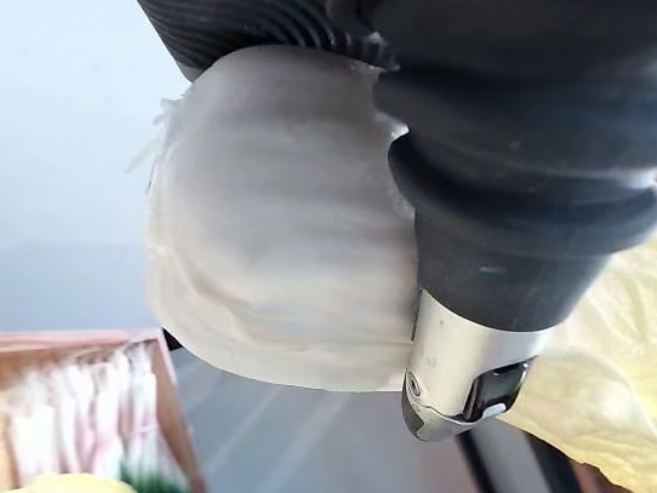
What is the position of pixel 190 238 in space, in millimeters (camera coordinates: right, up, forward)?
(-32, 2, 86)

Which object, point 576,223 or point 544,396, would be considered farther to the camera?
point 544,396

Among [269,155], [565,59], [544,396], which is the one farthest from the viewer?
[544,396]

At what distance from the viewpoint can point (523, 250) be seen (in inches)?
2.50

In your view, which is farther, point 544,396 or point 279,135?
point 544,396

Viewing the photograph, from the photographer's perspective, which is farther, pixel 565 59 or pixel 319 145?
pixel 319 145

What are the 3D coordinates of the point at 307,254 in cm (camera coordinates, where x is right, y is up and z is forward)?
(-0.5, -0.2, 8.4)

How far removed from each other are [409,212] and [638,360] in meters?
0.118

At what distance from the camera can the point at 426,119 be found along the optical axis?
6.1 cm

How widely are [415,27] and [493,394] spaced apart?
0.090m

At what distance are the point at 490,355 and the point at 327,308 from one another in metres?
0.042

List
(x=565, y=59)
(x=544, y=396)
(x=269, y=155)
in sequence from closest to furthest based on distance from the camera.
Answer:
(x=565, y=59) → (x=269, y=155) → (x=544, y=396)

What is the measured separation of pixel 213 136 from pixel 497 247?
0.064m

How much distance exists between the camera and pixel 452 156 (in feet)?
0.207

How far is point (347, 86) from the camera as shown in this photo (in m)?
0.087

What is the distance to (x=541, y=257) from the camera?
0.064 metres

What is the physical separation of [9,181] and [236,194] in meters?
0.575

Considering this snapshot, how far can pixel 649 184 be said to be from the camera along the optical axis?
6.0cm

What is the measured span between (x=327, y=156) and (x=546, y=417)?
11.2cm

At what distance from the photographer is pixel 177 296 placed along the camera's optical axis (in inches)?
3.70

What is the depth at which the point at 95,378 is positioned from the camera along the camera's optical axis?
11.88 inches

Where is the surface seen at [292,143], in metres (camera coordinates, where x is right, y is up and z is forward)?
(-0.008, 0.023, 0.084)

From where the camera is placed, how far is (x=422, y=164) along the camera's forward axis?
78 millimetres
